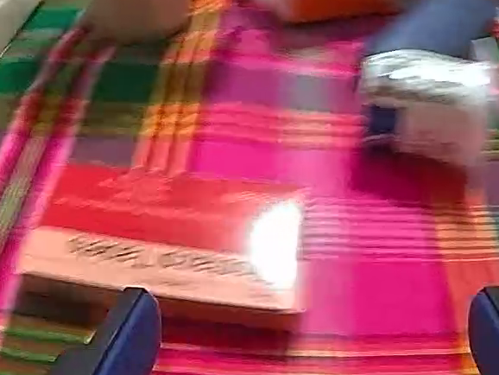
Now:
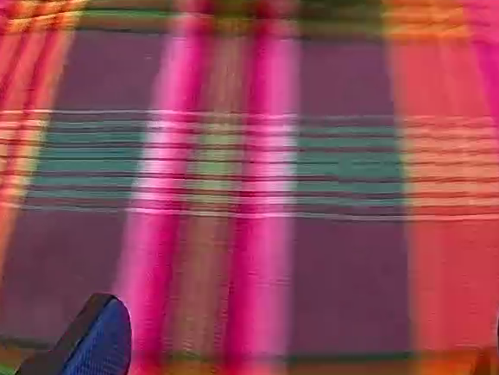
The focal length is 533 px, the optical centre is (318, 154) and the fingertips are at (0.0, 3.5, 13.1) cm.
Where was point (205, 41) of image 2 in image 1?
[24, 140]
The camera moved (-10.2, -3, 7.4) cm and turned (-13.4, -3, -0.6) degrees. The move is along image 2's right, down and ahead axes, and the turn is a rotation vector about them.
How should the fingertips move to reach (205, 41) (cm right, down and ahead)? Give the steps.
In image 1: (24, 140)
Lens distortion: too large to triangulate
Estimated depth ~ 17.1 cm
Right of the camera = (x - centre x) * depth / focal length = (205 - 318) * 17.1 / 533 = -3.6 cm
Down from the camera = (y - centre y) * depth / focal length = (41 - 154) * 17.1 / 533 = -3.6 cm
Offset = (right, down, depth) - fingertips = (-3.6, -3.6, 17.1) - (0.0, 3.5, 13.1) = (-3.6, -7.1, 4.0) cm
Between the fingers? no
